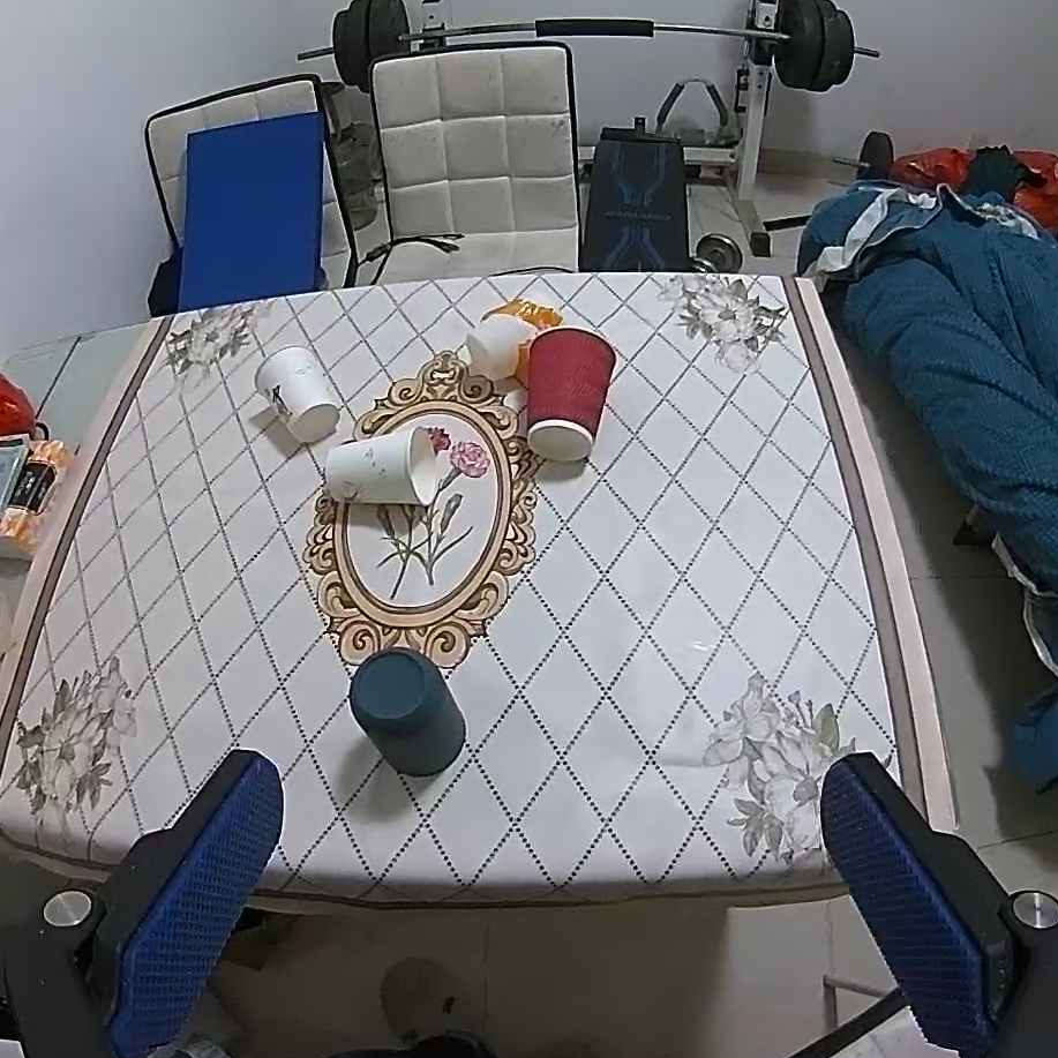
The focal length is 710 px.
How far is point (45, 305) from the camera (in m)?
0.932
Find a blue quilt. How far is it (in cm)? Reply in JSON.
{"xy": [1037, 394], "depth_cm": 115.0}
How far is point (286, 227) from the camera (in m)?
1.182
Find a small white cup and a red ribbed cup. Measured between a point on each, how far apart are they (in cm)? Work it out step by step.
Small white cup: pixel (390, 467), depth ≈ 60.0 cm
Red ribbed cup: pixel (569, 362), depth ≈ 63.9 cm
Offset across the image ≈ 18.6 cm
Depth offset = 63.9 − 60.0 = 3.9 cm
Distance = √(offset across the image² + depth offset²) = √(18.6² + 3.9²) = 19.0 cm
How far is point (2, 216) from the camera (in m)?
0.772
